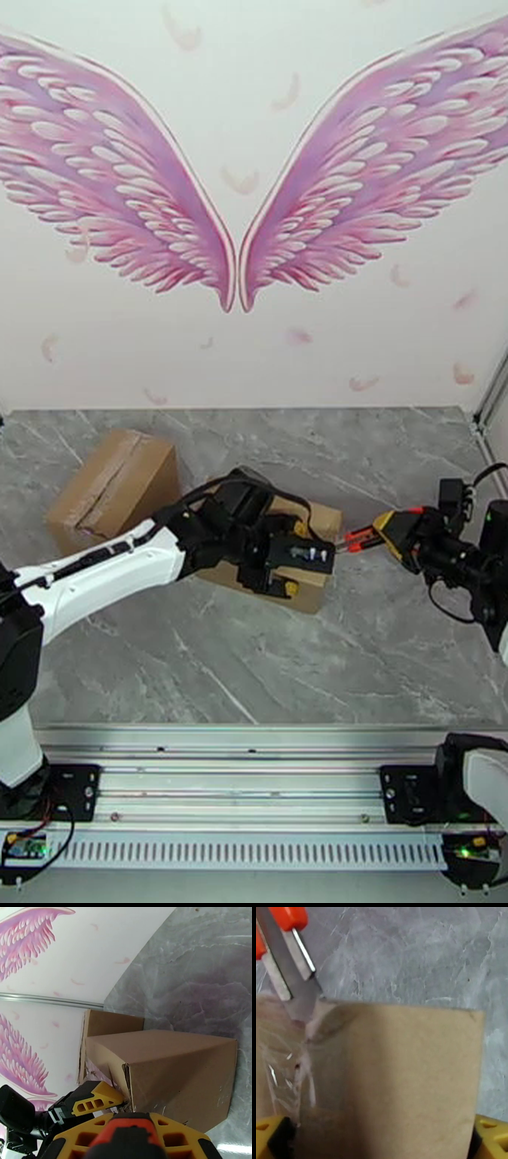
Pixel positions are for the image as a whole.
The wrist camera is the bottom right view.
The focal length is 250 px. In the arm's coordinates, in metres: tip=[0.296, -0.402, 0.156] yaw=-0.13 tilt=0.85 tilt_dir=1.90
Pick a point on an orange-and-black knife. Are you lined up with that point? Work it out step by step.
Orange-and-black knife: pixel (271, 909)
Where the gripper would land if lowered straight down: (382, 1128)
Error right in the image ≈ -0.021 m
Error up in the image ≈ 0.076 m
Image right, in the arm's axes = (cos(yaw), sin(yaw)) = (cos(-0.13), sin(-0.13)) = (0.992, -0.130)
Image up, in the arm's axes = (-sin(yaw), cos(yaw)) = (0.130, 0.992)
Move = error right × image right + error up × image up = -0.021 × (0.992, -0.130) + 0.076 × (0.130, 0.992) = (-0.011, 0.078) m
New position = tip + move = (0.296, -0.402) + (-0.011, 0.078) = (0.285, -0.324) m
Length of the move = √((-0.011)² + 0.078²) = 0.079 m
Lined up (within 0.02 m)? 0.079 ≥ 0.02, so no
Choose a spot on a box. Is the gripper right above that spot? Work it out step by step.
Box: pixel (394, 1070)
Where the gripper would land if lowered straight down: (382, 1128)
Error right in the image ≈ 0.014 m
Error up in the image ≈ 0.023 m
Image right, in the arm's axes = (cos(yaw), sin(yaw)) = (cos(-0.13), sin(-0.13)) = (0.992, -0.130)
Image up, in the arm's axes = (-sin(yaw), cos(yaw)) = (0.130, 0.992)
Move = error right × image right + error up × image up = 0.014 × (0.992, -0.130) + 0.023 × (0.130, 0.992) = (0.017, 0.021) m
New position = tip + move = (0.296, -0.402) + (0.017, 0.021) = (0.313, -0.381) m
Length of the move = √(0.017² + 0.021²) = 0.027 m
Lined up (within 0.02 m)? 0.027 ≥ 0.02, so no
